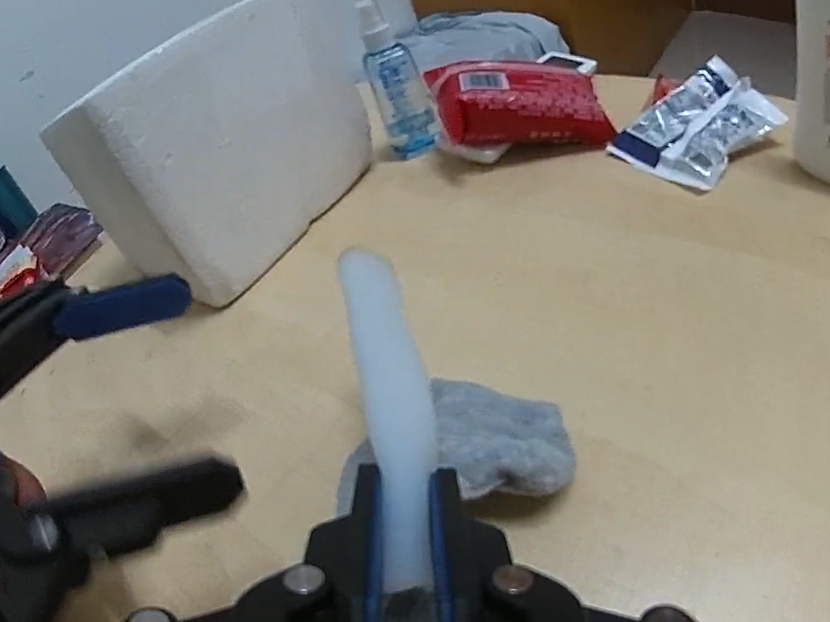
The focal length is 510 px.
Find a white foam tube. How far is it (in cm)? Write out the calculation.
Location: (393, 383)
Edges: (367, 422), (434, 413)
Size in pixels = √((434 − 367)² + (422 − 413)²) = 68 px
True size ≈ 1.6 cm
Depth = focal length × true size ÷ size in pixels = 510 × 1.6 ÷ 68 = 12.0 cm
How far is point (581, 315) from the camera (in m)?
0.22
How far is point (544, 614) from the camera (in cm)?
7.1
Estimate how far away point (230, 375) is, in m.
0.27
